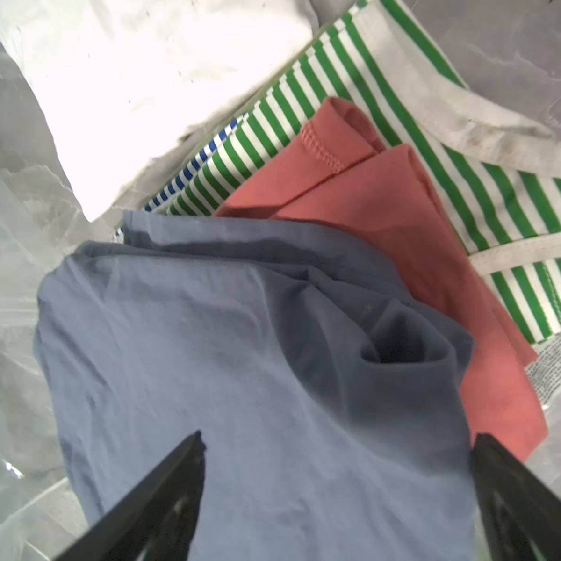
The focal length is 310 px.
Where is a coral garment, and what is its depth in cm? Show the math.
Position in the image: (358, 188)
Edges: (280, 152), (524, 366)
Span in the image = √((524 − 280)² + (366 − 152)²) = 325 px
True span ≈ 13.5 cm
Distance = focal length × true span / span in the image = 310 × 13.5 / 325 = 12.9 cm
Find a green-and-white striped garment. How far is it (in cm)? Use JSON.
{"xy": [498, 164], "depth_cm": 13.3}
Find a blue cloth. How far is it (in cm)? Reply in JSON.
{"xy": [255, 332], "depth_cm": 13.6}
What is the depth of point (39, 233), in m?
0.308
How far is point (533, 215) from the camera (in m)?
0.131
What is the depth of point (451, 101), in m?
0.138
